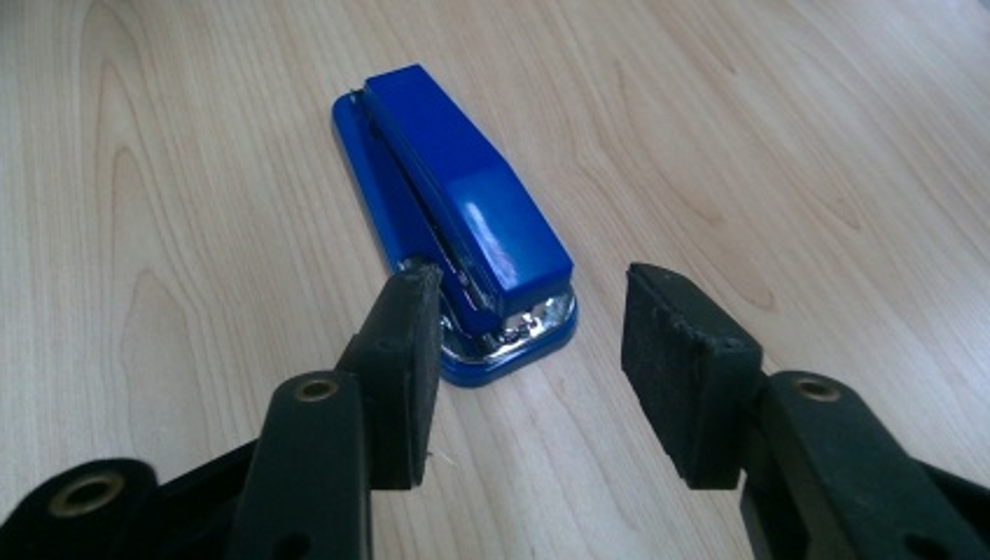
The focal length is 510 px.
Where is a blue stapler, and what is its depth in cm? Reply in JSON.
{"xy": [458, 220], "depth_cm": 15.1}
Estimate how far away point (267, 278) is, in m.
0.19
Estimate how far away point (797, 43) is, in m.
0.27
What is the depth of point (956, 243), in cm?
22.5
